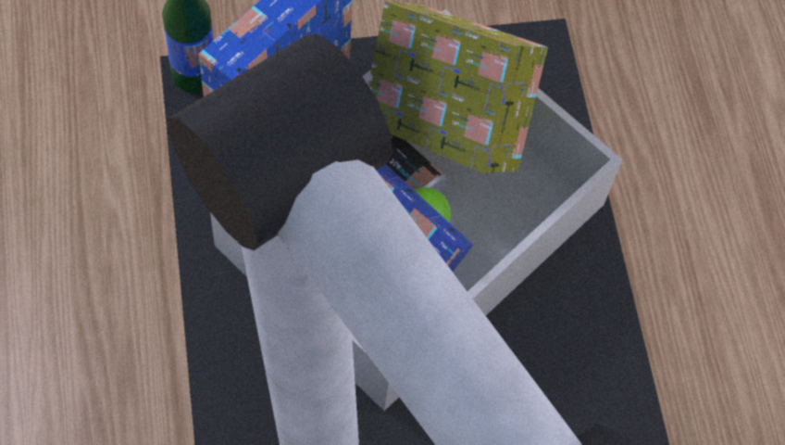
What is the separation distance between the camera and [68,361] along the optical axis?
2.561 m

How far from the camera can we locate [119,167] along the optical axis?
9.012 feet

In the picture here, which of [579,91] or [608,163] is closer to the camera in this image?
[608,163]

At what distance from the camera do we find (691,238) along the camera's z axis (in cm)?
274.8

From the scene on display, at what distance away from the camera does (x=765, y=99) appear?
2905mm

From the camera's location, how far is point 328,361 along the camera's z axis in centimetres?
115.4

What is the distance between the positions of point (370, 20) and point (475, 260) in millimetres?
1300

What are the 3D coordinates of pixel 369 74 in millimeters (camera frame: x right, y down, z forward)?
(-28, -183, 1712)

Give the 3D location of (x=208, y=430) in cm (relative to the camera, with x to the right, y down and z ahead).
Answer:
(-21.5, 24.3, 162.2)

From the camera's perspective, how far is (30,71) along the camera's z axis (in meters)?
2.833

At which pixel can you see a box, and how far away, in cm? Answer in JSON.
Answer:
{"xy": [455, 85], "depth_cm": 161.7}

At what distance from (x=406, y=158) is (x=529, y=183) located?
18.0 centimetres

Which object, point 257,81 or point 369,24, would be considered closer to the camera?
point 257,81

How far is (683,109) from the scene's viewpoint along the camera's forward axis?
2.882 meters

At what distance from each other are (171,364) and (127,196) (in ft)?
1.203

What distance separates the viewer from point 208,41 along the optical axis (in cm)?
174.5

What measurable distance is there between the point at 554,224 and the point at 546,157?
0.177 meters
